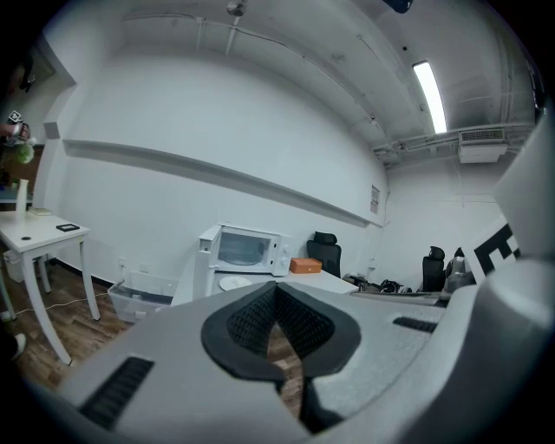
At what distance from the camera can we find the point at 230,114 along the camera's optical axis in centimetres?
109.2

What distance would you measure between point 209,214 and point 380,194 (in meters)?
3.422

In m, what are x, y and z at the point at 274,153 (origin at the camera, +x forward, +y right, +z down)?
(1.341, -0.023, -0.736)

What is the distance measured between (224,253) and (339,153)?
6.919 ft

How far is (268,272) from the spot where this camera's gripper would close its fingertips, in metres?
0.707

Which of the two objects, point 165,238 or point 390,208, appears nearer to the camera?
point 165,238

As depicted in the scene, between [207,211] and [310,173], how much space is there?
4.142 ft

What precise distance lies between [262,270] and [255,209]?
0.828 m

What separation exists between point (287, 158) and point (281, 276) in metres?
1.242

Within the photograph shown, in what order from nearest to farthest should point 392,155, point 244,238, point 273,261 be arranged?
point 273,261 < point 244,238 < point 392,155

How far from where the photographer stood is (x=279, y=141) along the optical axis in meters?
1.363

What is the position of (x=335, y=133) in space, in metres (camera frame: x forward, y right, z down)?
(1.787, 0.945, -1.410)

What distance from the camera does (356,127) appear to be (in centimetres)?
191.3

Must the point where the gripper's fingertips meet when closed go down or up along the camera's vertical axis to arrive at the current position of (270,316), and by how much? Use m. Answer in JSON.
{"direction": "down", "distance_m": 0.026}

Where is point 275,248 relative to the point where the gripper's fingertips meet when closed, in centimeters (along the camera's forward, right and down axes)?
(65.5, -1.6, 11.4)

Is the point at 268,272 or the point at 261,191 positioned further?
the point at 261,191

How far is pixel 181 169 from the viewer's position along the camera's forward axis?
1070 mm

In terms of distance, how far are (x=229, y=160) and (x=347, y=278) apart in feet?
8.109

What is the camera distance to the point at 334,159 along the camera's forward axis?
69.89 inches

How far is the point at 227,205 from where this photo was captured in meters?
1.300

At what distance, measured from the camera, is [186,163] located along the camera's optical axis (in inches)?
42.59

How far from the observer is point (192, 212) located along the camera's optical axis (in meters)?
1.146

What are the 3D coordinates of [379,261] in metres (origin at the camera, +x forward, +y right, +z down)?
(2.619, 2.483, 1.000)

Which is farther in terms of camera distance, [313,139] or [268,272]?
[313,139]

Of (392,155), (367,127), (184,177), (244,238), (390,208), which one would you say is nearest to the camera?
(244,238)

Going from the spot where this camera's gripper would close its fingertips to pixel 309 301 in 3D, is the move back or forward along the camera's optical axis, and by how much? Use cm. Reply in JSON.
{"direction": "back", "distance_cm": 3.4}

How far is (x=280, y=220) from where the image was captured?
5.199ft
